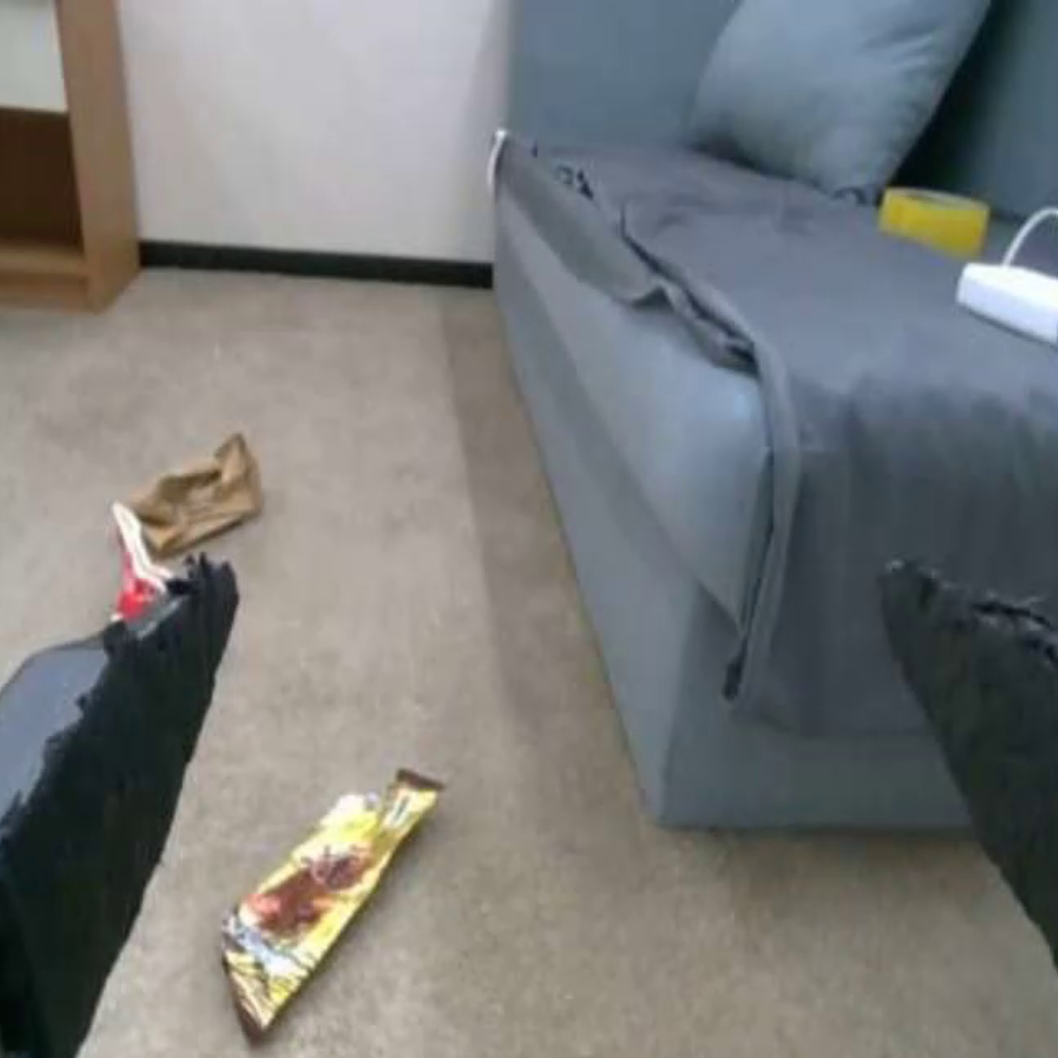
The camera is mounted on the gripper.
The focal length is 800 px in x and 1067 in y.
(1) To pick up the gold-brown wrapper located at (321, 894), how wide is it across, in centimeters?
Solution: 7.0 cm
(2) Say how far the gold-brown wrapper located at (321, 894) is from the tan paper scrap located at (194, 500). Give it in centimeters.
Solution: 50.2 cm
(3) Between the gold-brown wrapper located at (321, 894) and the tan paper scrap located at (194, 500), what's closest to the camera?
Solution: The gold-brown wrapper
